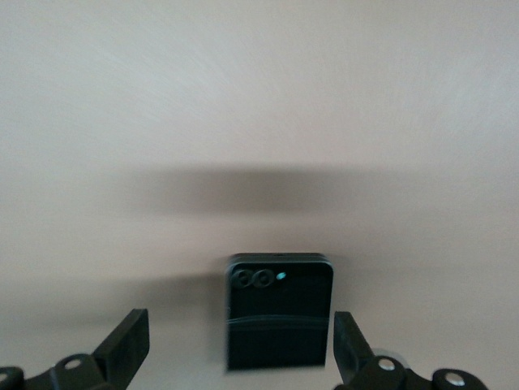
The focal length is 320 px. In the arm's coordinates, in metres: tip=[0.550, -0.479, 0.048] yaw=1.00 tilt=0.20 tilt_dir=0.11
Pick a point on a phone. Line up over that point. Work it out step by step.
Phone: at (278, 292)
Spot straight below the gripper: (237, 280)
Offset right in the image ~ 0.027 m
Offset up in the image ~ -0.010 m
Image right, in the arm's axes = (cos(yaw), sin(yaw)) = (cos(1.00), sin(1.00)) = (0.540, 0.841)
Image up, in the arm's axes = (-sin(yaw), cos(yaw)) = (-0.841, 0.540)
Move = offset right * image right + offset up * image up = 0.027 * (0.540, 0.841) + (-0.010) * (-0.841, 0.540) = (0.023, 0.017) m
New position = tip + move = (0.550, -0.479) + (0.023, 0.017) = (0.573, -0.462) m
Length of the move = sqrt(0.023**2 + 0.017**2) = 0.029 m
Lined up to begin with (within 0.02 m)? 0.029 >= 0.02, so no
